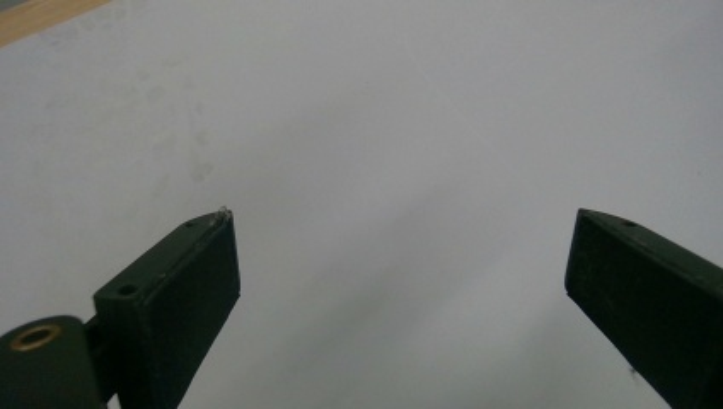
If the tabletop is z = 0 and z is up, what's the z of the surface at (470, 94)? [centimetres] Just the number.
0.0
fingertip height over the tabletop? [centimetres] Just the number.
5.6
